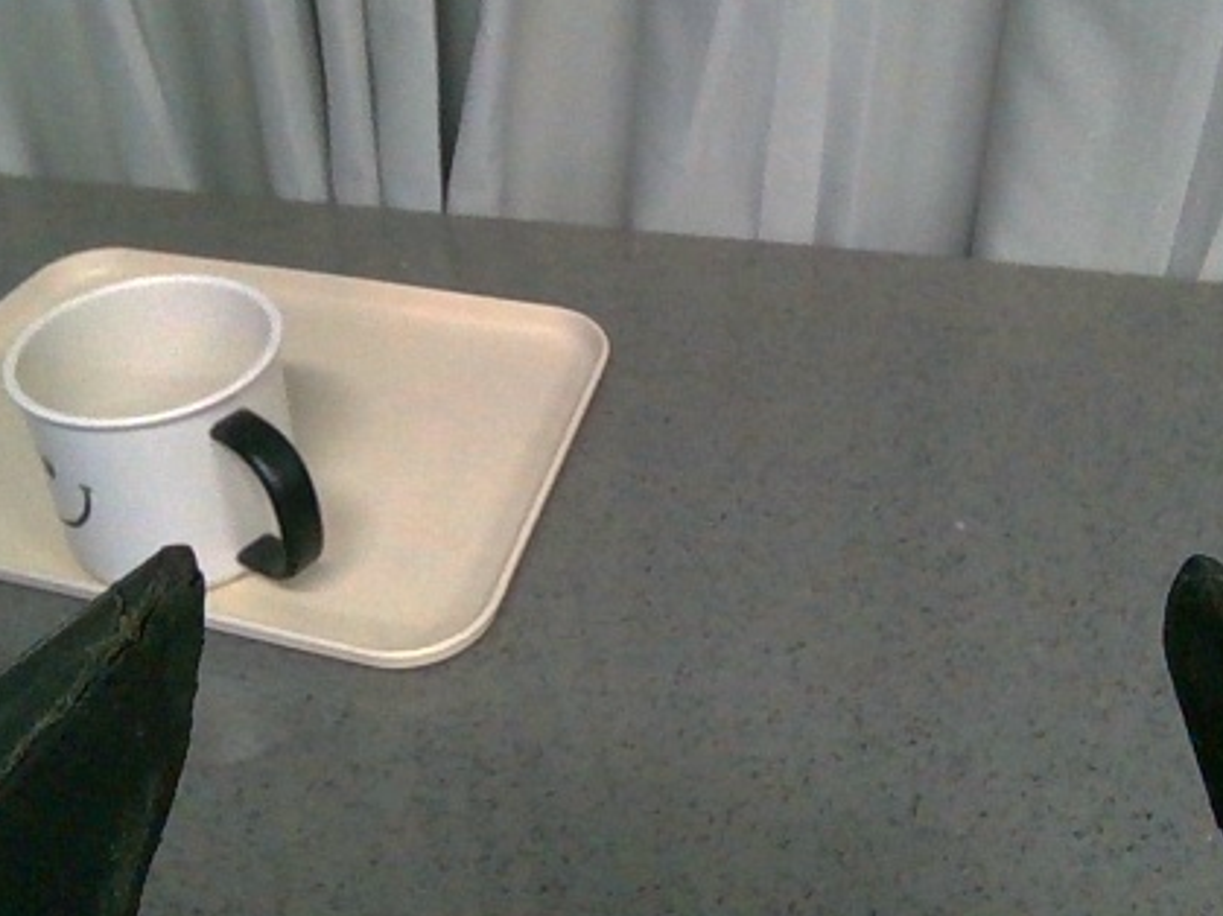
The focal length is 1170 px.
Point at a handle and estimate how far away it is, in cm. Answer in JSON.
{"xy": [281, 552], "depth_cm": 41.8}
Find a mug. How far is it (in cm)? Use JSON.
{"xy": [144, 383], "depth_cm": 46.1}
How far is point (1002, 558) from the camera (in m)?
0.45
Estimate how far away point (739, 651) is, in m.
0.41
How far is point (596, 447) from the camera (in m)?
0.51
